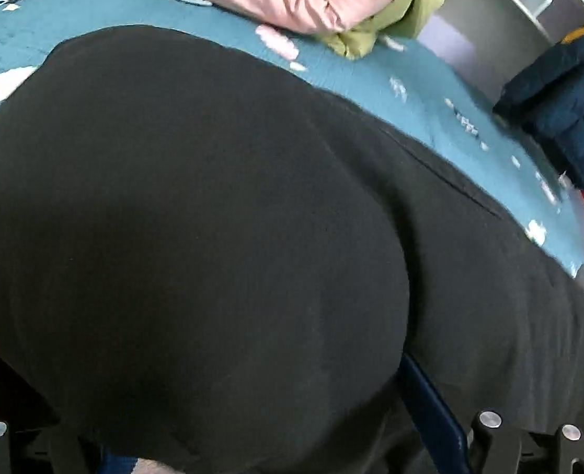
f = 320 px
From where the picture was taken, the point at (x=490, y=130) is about 79.8 centimetres away.
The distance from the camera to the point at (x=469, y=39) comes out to 88.1 centimetres.
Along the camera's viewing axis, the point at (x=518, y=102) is 73.8 centimetres out.
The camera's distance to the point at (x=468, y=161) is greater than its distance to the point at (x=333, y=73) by 9.0 centimetres.
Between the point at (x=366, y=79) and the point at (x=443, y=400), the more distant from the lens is the point at (x=366, y=79).
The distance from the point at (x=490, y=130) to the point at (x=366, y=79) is 53.0 centimetres.
